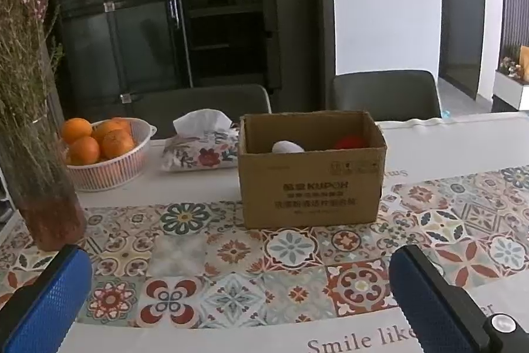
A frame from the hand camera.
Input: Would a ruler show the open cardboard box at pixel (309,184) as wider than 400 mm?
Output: no
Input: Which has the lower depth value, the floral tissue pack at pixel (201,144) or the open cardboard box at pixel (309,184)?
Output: That's the open cardboard box.
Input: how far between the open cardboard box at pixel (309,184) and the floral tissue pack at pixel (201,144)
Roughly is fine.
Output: Around 31 cm, point to point.
